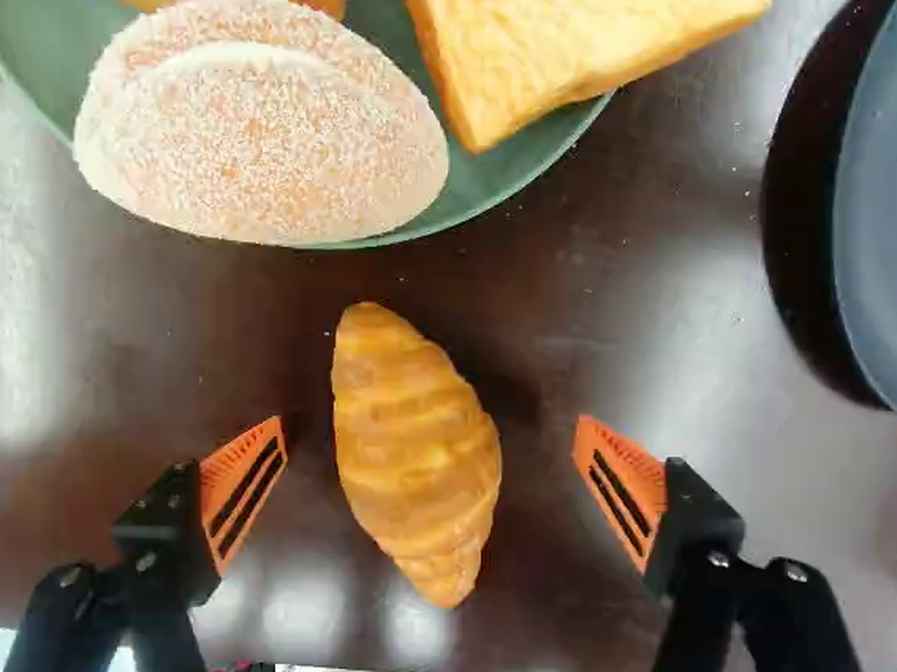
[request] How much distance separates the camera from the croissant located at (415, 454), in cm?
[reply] 14.1 centimetres
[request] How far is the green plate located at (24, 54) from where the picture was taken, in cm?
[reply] 12.4 centimetres
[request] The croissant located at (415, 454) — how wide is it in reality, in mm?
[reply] 69 millimetres
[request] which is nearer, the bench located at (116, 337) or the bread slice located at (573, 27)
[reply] The bread slice
